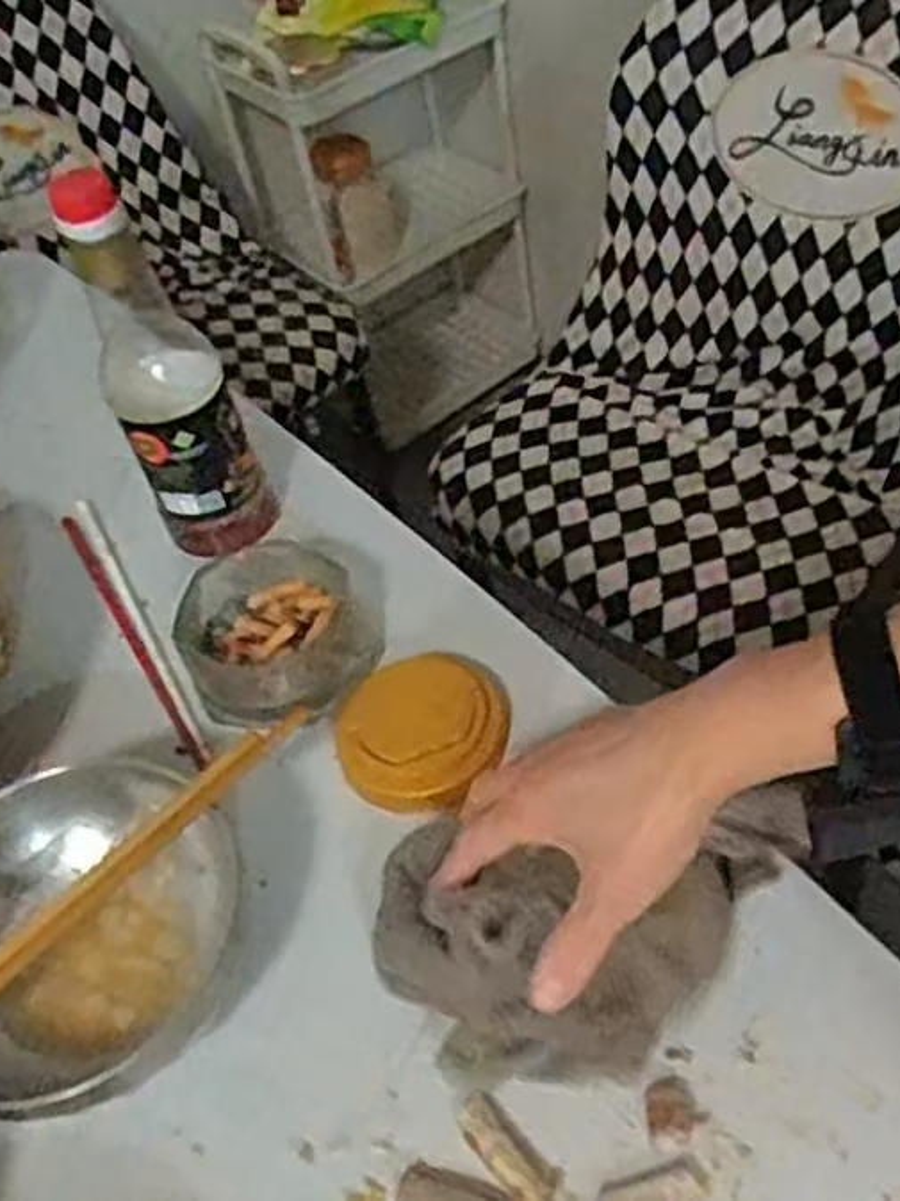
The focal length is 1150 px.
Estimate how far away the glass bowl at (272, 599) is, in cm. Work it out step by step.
Endpoints: (172, 633), (384, 633)
True span ≈ 11.8 cm
Apparent span = 384 − 172 = 212 px
Depth = focal length × true span / apparent span = 1150 × 11.8 / 212 = 64.0 cm
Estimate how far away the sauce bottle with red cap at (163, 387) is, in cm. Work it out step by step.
Endpoints: (76, 166), (232, 553)
True span ≈ 23.5 cm
Apparent span = √((232 − 76)² + (553 − 166)²) = 417 px
Depth = focal length × true span / apparent span = 1150 × 23.5 / 417 = 64.8 cm
